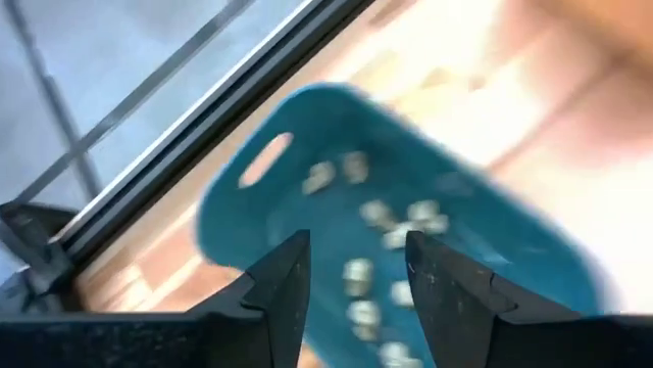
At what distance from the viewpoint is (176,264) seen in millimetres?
220

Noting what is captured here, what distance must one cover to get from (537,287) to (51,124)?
2016mm

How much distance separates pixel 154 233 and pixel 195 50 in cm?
139.4

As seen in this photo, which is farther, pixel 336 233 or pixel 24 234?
pixel 24 234

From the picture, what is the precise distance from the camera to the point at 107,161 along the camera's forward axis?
1.387 m

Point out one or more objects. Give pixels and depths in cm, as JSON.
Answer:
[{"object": "blue tray", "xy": [480, 235], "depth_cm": 16.7}]

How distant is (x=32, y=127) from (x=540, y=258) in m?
2.126

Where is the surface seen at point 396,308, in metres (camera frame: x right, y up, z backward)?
(0.035, -0.063, -0.172)

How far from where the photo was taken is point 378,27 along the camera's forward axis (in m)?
0.220

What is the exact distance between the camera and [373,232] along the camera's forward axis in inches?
7.30

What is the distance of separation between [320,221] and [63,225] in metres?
0.202

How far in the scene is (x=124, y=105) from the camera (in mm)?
1436

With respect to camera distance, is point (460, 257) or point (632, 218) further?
point (632, 218)

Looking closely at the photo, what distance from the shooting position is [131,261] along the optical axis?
0.230m

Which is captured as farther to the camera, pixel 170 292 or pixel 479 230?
pixel 170 292

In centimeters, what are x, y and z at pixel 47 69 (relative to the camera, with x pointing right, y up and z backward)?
(-142.6, 59.6, -165.3)

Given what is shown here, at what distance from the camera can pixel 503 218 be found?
0.136 m

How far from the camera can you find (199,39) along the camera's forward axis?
140.3 cm
